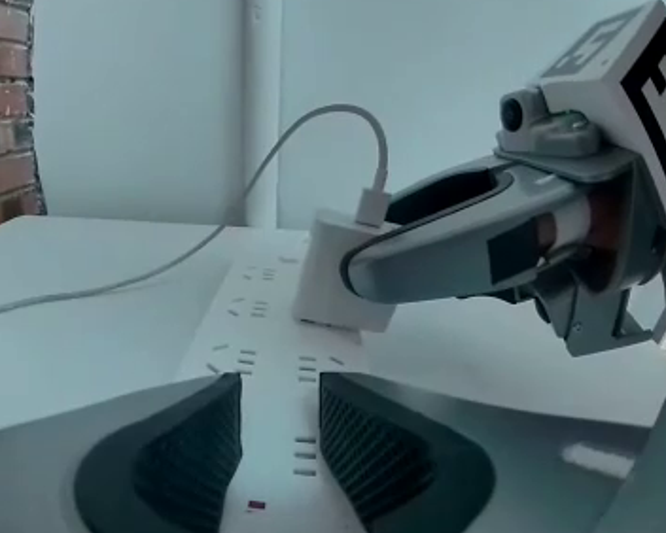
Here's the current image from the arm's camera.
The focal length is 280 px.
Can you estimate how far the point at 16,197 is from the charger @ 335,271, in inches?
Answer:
approx. 20.5 inches
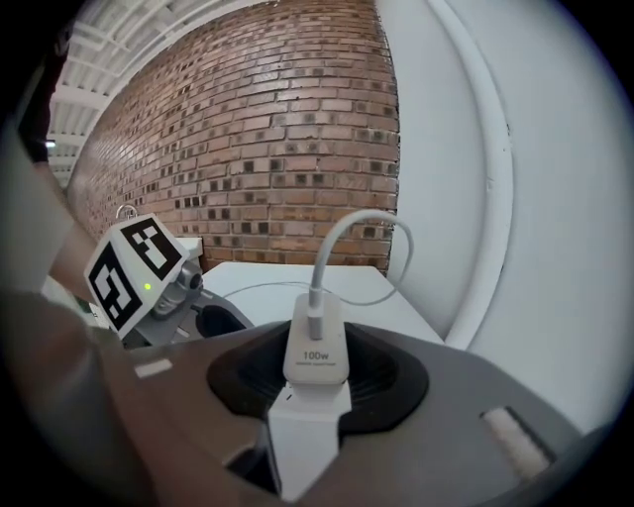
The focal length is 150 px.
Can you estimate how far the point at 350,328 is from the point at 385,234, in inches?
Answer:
approx. 20.5 inches
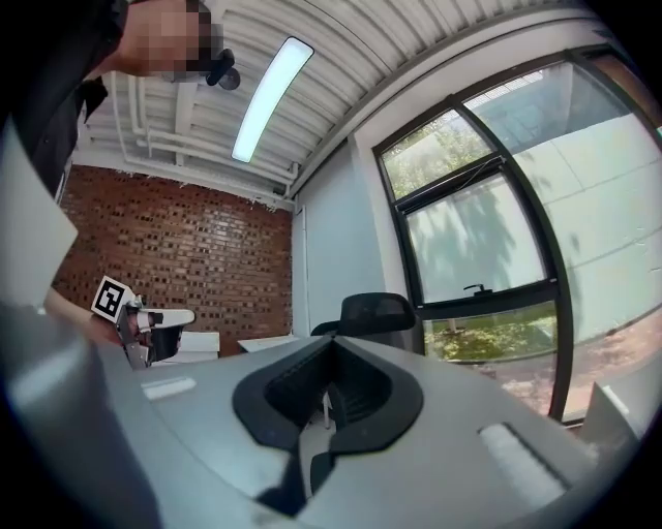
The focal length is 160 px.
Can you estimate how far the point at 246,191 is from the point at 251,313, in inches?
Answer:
approx. 62.2 inches
